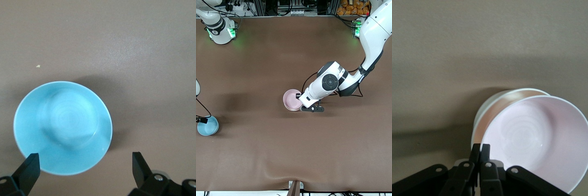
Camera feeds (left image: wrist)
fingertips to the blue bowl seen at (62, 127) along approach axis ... 7.7 centimetres
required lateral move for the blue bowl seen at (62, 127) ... Left
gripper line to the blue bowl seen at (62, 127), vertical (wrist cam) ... Up 0.7 centimetres
